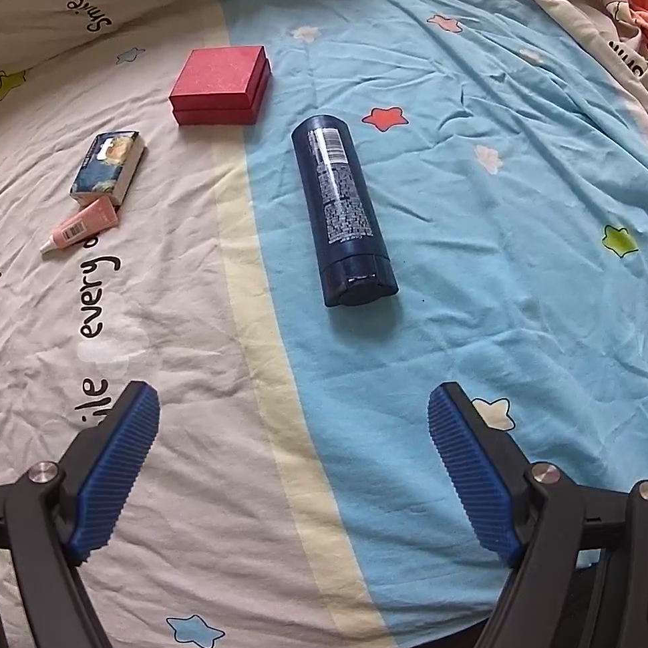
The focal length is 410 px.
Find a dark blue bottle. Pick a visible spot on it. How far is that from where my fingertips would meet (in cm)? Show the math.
Where the fingertips would meet: pixel (294, 393), depth: about 12.9 cm
Dark blue bottle: pixel (345, 212), depth: about 24.1 cm
Ahead = object depth - fingertip depth = 24.1 - 12.9 = 11.2 cm
Right of the fingertips: about 3.1 cm
Down from the fingertips: about -7.7 cm
Distance = sqrt(ahead^2 + right^2 + down^2) = sqrt(11.2^2 + 3.1^2 + (-7.7)^2) = 13.9 cm
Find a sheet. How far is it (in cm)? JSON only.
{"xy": [171, 359], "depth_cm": 24.9}
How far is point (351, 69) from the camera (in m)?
0.330
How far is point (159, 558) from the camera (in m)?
0.203
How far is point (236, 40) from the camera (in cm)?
36.8
